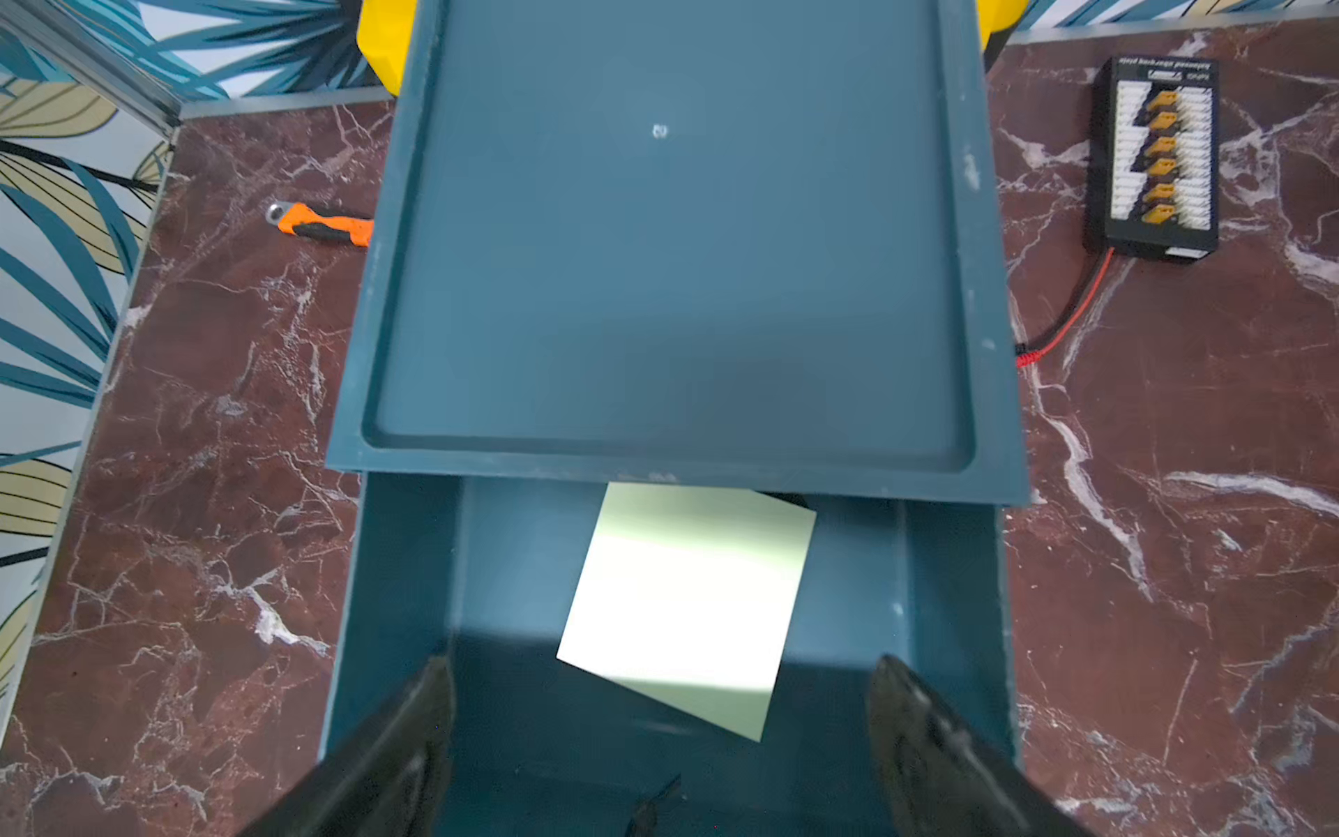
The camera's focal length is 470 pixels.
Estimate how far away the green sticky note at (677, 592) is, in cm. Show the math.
True span: about 7.2 cm
Opposite edges: (584, 564), (787, 626)
Apparent span = sqrt((787 - 584)^2 + (626 - 564)^2) = 212 px
Depth = focal length * true span / apparent span = 470 * 7.2 / 212 = 16.0 cm
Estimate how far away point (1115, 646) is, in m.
0.288
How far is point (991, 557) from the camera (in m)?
0.122
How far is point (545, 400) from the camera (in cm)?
13.3
